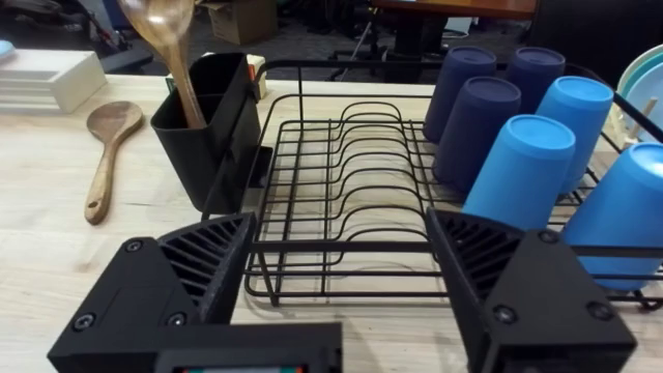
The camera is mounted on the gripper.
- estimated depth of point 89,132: 20.5 inches
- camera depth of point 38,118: 21.6 inches
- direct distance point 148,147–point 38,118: 7.9 inches
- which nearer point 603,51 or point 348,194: point 348,194
